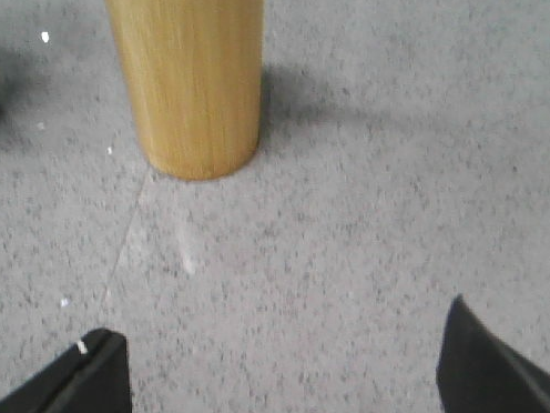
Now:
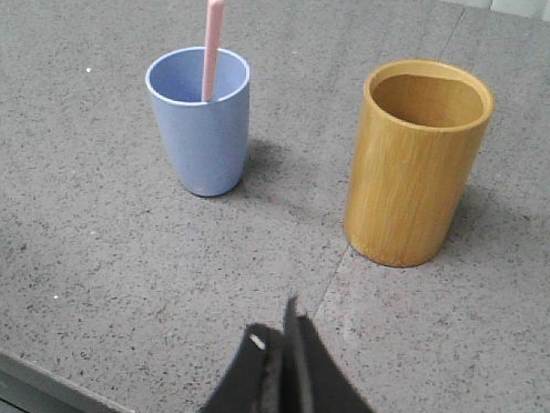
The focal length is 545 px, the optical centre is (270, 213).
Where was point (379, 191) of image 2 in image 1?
[155, 93]
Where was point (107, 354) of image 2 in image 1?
out of view
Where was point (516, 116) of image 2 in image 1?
out of view
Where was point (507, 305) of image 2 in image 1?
[335, 196]
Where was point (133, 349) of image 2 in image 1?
out of view
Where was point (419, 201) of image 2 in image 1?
[207, 96]
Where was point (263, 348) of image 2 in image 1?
on the gripper
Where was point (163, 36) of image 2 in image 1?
out of view
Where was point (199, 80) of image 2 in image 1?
out of view
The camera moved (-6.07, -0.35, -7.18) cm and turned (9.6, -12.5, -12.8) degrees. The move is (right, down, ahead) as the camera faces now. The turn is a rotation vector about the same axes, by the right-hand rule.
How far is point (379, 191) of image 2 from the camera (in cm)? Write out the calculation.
Same point in image 1: (155, 93)
Lens distortion: small
Corrected for the turn = (155, 93) rotated by (-9.6, 12.5, 12.8) degrees = (294, 179)
Parallax in x = 294 - 379 = -85 px
Pixels from centre = 294 - 270 = 24 px
Depth = (focal length * move right - pixels from centre * move ahead) / parallax = (545 * (-6.07) - 24 * (-7.18)) / (-85) = (-3308.15 - (-172.32)) / (-85) = -3135.83 / (-85) = 36.9 cm
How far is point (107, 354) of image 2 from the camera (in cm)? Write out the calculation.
Same point in image 1: out of view, so can't triangulate
Depth by eye: about 36.7 cm
